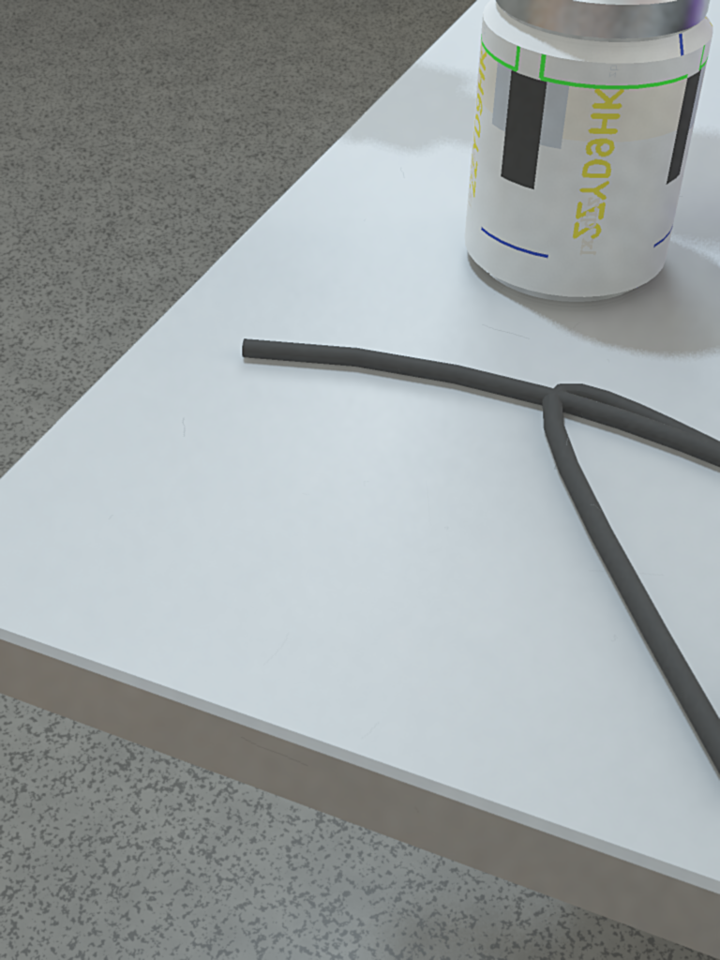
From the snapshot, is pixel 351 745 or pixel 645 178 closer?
pixel 351 745

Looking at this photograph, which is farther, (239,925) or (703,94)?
(239,925)

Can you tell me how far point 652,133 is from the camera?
0.417 meters

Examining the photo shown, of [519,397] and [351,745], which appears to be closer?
[351,745]

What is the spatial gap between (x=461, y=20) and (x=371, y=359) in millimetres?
355

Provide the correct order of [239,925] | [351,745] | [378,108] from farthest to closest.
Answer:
[239,925] > [378,108] > [351,745]

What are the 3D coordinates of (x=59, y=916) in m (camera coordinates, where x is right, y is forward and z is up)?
(-0.268, 1.068, -0.389)

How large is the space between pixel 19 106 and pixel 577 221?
217.8 cm

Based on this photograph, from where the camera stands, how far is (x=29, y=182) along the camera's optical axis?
213.0 centimetres

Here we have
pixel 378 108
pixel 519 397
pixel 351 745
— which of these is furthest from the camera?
pixel 378 108

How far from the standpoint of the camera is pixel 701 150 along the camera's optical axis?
1.863 ft

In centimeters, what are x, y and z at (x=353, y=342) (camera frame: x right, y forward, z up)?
(-0.2, 44.1, 5.0)

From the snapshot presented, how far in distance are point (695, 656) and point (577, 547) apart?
0.050 m

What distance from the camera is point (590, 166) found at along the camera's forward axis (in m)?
0.421

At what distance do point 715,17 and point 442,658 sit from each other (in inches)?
20.84

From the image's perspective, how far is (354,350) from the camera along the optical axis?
0.425 m

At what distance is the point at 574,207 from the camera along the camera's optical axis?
1.417 ft

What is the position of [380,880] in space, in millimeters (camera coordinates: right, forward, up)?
(18, 1100, -368)

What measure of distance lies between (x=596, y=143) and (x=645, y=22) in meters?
0.042

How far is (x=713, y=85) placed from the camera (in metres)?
0.627

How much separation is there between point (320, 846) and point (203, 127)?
1593mm

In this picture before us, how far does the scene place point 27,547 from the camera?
35.6cm

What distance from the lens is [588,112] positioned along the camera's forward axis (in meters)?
0.409
